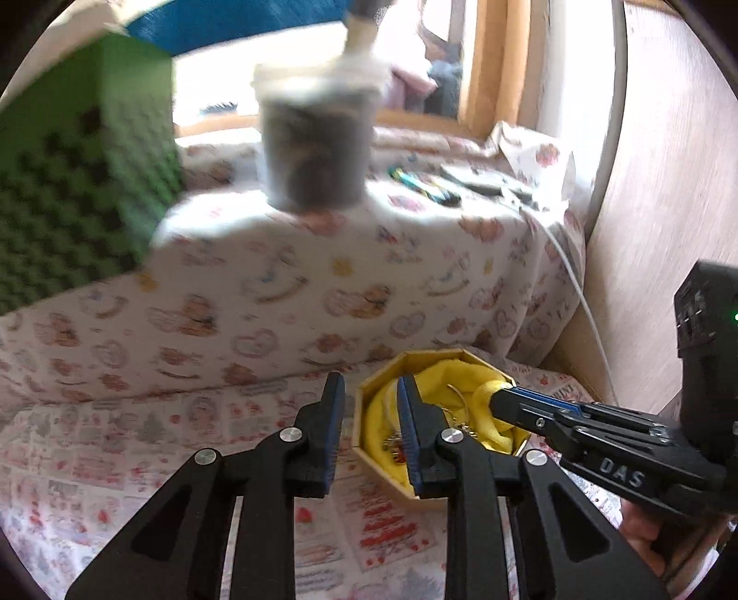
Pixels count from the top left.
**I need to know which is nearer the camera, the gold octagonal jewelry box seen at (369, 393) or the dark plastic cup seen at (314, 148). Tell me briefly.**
It's the dark plastic cup.

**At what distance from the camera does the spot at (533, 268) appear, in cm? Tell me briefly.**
About 23.4cm.

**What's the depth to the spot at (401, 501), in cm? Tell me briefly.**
Maybe 15.3cm.

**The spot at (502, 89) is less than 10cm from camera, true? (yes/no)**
no

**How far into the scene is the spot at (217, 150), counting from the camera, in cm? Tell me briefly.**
It's about 19.4cm away.

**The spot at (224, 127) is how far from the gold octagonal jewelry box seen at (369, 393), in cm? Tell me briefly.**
It comes to 28.1cm.

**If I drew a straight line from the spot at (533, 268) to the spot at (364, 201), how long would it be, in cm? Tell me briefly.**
Best guess: 17.0cm.

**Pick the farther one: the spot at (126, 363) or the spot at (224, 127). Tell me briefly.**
The more distant is the spot at (224, 127).

